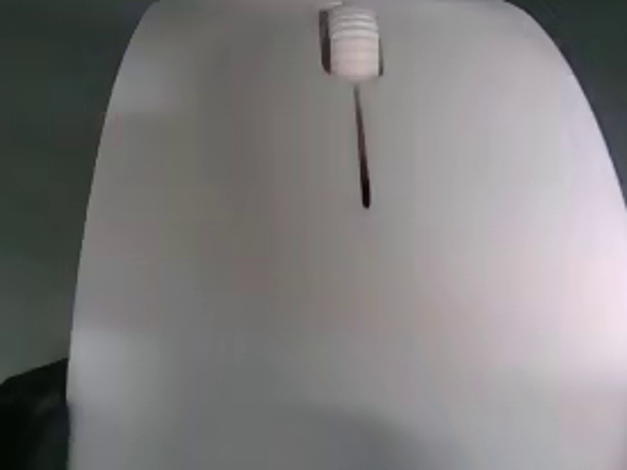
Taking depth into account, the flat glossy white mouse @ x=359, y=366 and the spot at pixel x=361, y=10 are 0.050m apart.
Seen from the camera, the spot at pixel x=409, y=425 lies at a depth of 0.082m.
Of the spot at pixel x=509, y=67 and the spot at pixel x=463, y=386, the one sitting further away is the spot at pixel x=509, y=67.
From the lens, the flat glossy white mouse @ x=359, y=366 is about 0.084m away.
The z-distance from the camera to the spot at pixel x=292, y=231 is 0.092m.
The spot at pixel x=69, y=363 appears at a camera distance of 0.083m.
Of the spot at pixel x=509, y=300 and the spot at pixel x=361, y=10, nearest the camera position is the spot at pixel x=509, y=300.
